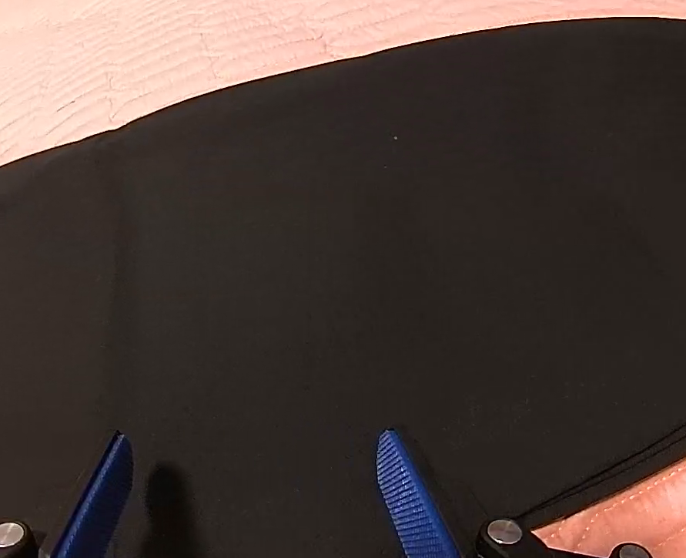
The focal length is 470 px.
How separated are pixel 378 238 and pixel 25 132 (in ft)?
0.757

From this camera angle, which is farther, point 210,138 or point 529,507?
point 210,138

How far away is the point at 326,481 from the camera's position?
0.381 ft

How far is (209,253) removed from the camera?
158 mm

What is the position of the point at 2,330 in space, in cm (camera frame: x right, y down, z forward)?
(-13.4, 1.8, 15.2)

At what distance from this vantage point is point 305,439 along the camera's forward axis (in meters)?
0.123

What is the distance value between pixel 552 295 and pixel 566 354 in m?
0.019

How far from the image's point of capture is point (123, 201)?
17.6 cm

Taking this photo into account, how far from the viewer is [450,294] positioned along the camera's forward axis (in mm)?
140

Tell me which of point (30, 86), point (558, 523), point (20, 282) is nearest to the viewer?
point (558, 523)

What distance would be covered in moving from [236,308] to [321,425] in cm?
4.7

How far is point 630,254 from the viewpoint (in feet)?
0.453

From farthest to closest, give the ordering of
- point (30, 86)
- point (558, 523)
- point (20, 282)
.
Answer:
1. point (30, 86)
2. point (20, 282)
3. point (558, 523)

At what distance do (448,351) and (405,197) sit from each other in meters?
0.056

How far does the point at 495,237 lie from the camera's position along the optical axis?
14.8 cm

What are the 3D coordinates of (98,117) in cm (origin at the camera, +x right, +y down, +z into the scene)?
(-12.7, -9.0, 22.1)

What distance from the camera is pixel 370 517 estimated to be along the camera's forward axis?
110 mm

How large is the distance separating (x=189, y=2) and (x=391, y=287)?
26.4 centimetres

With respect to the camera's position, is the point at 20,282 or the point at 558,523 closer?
the point at 558,523

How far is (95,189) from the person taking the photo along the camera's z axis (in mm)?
182

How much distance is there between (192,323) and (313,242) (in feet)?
0.155

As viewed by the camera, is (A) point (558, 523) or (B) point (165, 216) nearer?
(A) point (558, 523)

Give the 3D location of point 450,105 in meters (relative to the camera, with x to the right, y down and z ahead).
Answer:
(0.045, -0.069, 0.180)
